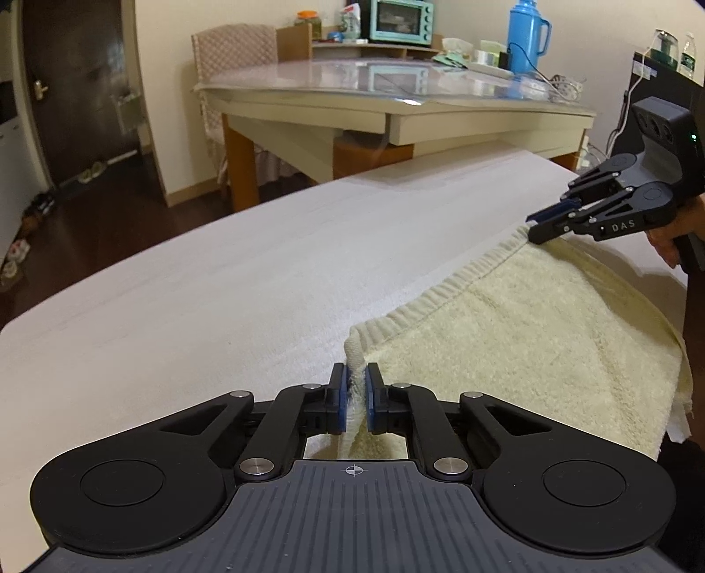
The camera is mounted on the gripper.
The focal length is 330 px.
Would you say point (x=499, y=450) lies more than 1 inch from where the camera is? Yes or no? yes
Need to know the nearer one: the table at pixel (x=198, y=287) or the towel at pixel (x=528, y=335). the towel
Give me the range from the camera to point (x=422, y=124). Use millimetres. around 375 millimetres
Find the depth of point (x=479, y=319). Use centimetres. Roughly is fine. around 20 centimetres
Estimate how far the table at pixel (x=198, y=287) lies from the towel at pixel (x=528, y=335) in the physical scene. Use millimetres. around 230 millimetres
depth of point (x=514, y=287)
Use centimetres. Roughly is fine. around 23 centimetres
